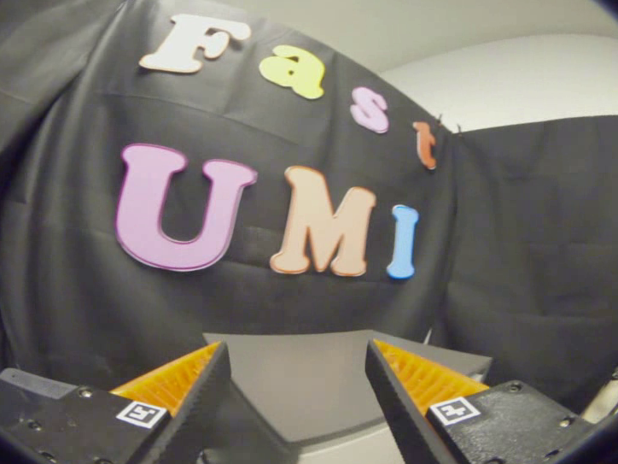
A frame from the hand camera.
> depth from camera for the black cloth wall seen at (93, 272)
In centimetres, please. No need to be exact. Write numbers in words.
Thirty-seven centimetres
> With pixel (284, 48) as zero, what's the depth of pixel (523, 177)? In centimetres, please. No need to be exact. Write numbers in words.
Thirty-seven centimetres
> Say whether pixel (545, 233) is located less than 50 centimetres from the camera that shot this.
Nope
